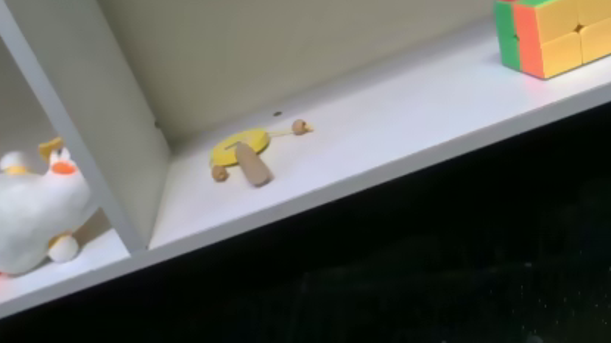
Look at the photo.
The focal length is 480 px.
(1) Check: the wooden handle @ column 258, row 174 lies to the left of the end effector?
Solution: No
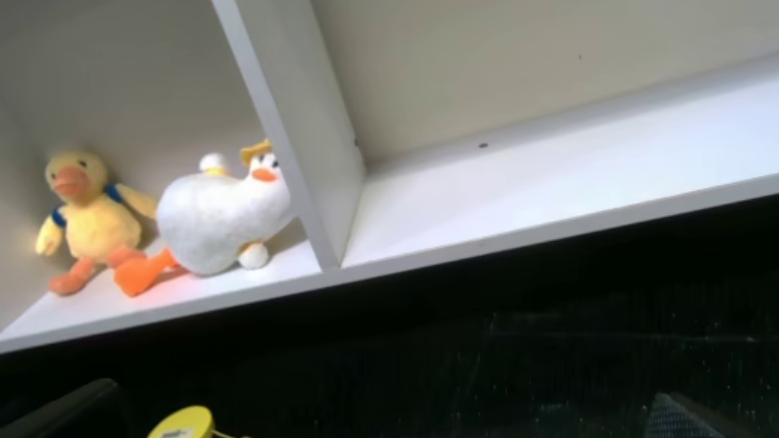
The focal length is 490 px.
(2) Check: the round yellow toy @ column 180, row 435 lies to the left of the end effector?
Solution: Yes
